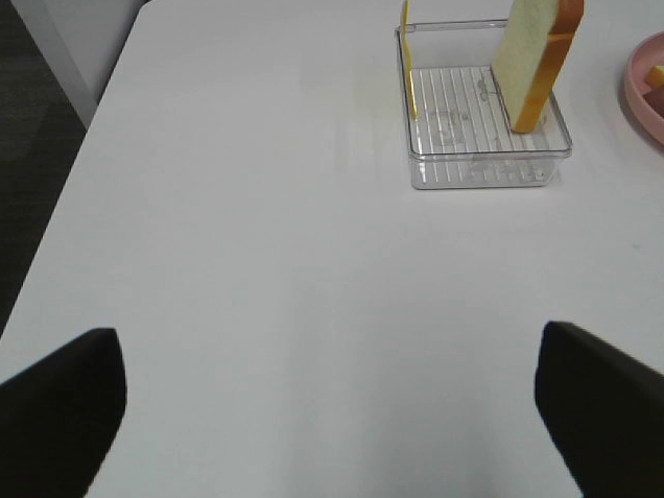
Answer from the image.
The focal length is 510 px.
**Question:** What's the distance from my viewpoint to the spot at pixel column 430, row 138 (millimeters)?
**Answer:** 504 mm.

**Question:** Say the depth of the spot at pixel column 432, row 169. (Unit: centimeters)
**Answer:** 44.5 cm.

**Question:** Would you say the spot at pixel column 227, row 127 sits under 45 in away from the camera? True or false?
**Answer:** True.

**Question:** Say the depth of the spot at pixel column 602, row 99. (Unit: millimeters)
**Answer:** 525 mm.

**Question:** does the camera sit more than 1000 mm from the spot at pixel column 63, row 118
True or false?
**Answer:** True.

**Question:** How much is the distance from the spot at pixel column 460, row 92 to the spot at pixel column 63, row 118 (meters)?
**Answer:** 1.441 m.

